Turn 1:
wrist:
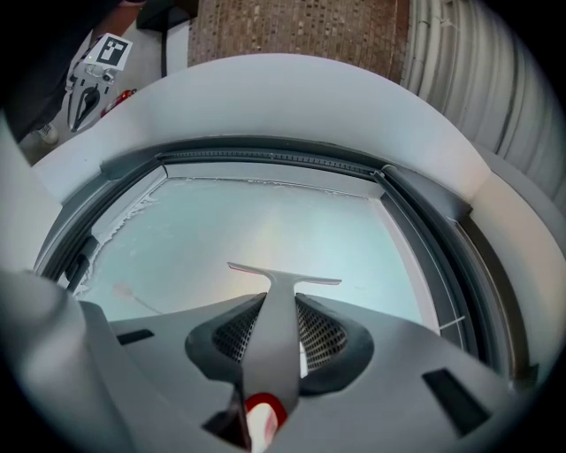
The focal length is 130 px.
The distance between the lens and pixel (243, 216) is 274 millimetres.
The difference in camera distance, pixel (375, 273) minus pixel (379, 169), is -138 millimetres.
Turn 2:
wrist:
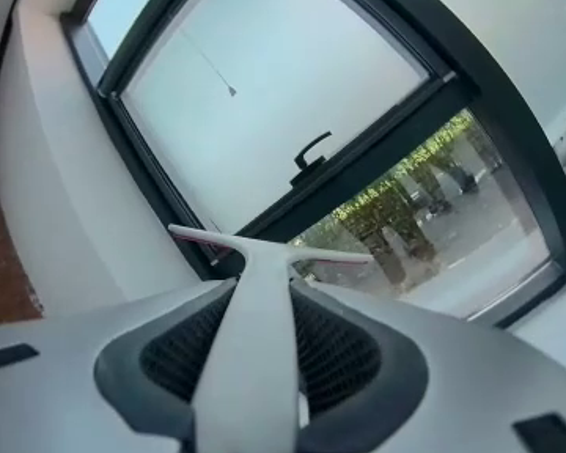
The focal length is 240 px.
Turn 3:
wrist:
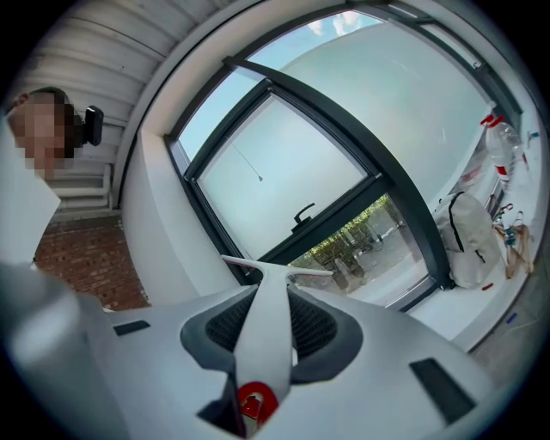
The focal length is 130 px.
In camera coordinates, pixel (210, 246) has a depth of 719 millimetres.
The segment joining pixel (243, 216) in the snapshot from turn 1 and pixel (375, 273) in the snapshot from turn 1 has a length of 274 millimetres.
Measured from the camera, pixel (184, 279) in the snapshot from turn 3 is 504 millimetres away.
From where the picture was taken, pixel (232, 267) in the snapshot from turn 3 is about 715 millimetres away.
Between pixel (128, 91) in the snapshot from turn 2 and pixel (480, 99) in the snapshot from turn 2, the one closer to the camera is pixel (480, 99) in the snapshot from turn 2.
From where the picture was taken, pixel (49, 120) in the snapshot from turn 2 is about 516 millimetres away.
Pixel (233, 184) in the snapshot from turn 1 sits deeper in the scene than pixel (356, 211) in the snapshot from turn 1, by 49 millimetres.
